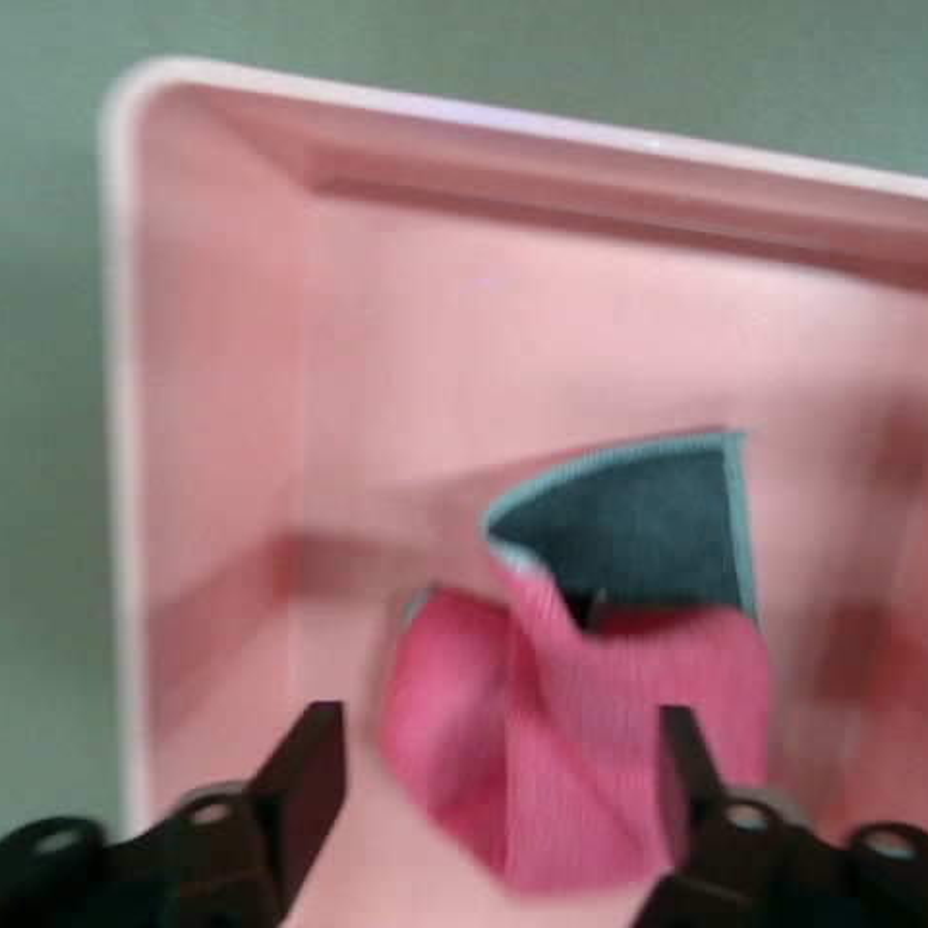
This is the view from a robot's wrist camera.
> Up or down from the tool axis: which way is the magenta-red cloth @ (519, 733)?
down
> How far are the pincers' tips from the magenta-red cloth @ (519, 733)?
74 mm
